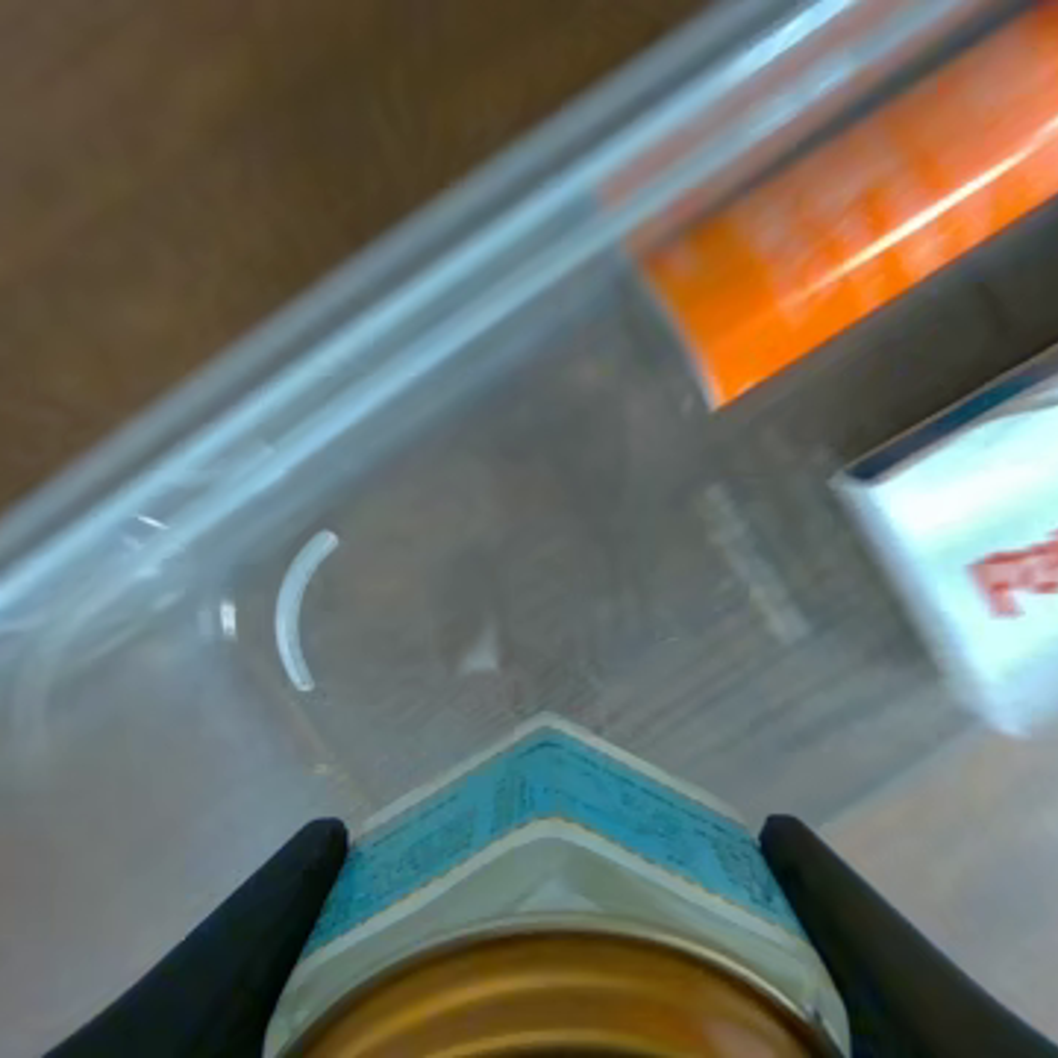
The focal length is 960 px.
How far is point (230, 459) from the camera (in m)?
0.17
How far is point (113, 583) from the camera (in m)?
0.18
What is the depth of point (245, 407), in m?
0.17
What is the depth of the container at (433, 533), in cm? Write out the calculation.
Physical size: about 14.0 cm
Edges: (425, 213), (852, 811)
Apparent size = sqrt((852 - 425)^2 + (811 - 213)^2) = 735 px
Depth = focal length * physical size / apparent size = 960 * 14.0 / 735 = 18.3 cm
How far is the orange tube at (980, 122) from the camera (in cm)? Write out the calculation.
Physical size: about 2.6 cm
Edges: (946, 67), (1034, 206)
Apparent size = sqrt((1034 - 946)^2 + (206 - 67)^2) = 165 px
Depth = focal length * physical size / apparent size = 960 * 2.6 / 165 = 15.1 cm
